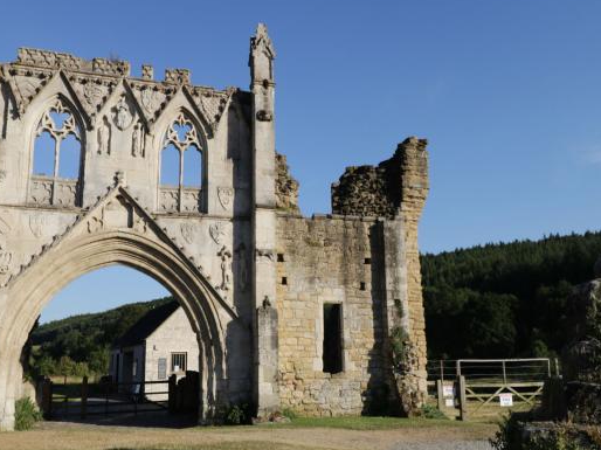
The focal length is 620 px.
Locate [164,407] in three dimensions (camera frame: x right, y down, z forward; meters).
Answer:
(-4.80, 6.44, 22.09)

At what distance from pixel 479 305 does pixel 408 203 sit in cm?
3584

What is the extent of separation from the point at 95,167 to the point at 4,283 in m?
3.37

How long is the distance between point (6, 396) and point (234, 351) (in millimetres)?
5112

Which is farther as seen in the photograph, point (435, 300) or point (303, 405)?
point (435, 300)

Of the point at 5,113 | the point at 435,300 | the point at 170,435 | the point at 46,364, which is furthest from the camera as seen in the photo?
the point at 435,300

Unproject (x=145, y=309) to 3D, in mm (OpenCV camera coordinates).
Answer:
(-15579, 8490, 63209)

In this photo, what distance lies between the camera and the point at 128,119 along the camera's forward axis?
15.8 metres

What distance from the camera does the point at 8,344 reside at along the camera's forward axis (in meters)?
14.0

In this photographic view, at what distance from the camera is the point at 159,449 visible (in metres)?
9.25

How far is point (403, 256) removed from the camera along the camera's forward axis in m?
16.9

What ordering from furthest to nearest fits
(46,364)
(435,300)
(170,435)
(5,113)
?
(435,300) > (46,364) > (5,113) > (170,435)

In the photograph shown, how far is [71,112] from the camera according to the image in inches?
610

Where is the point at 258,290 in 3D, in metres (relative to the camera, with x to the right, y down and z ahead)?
(-1.01, 1.61, 15.31)

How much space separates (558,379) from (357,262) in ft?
34.5

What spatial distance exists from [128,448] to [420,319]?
9570mm

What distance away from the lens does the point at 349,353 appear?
637 inches

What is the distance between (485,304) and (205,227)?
1562 inches

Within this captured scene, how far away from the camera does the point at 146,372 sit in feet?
106

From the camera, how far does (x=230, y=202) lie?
632 inches

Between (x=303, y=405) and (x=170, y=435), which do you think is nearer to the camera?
(x=170, y=435)

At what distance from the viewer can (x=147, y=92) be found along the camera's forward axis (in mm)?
16094

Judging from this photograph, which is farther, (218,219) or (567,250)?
(567,250)
